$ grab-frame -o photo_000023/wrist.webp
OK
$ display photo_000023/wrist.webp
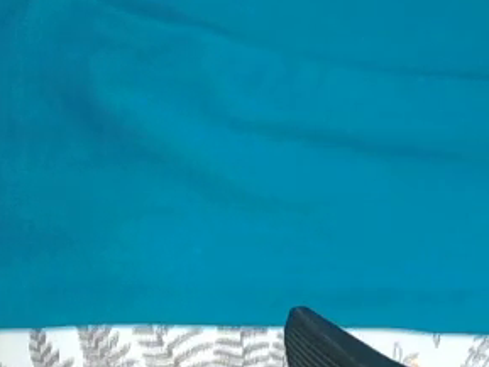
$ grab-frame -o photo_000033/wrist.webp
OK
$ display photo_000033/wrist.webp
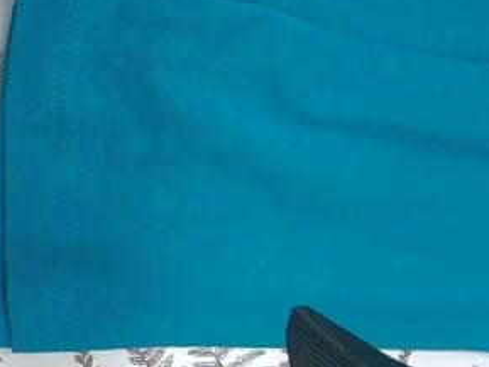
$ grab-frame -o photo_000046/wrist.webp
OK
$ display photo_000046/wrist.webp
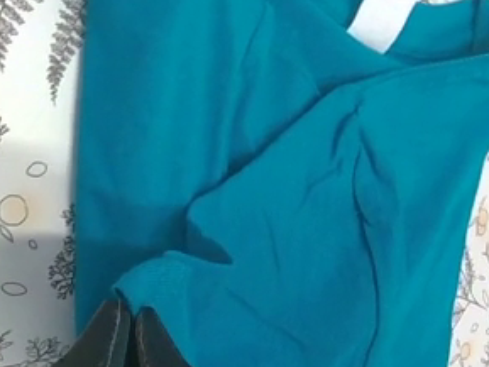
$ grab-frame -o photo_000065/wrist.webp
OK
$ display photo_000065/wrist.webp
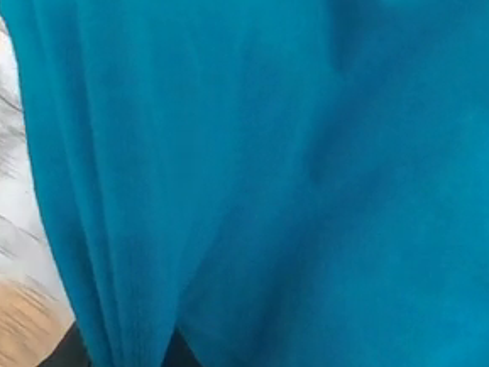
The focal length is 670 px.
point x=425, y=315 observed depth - 16.0 centimetres
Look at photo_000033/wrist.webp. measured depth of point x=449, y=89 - 23.6 centimetres
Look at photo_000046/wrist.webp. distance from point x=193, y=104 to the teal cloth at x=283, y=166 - 4.8 centimetres
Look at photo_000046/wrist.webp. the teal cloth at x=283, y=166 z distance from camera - 23.6 centimetres
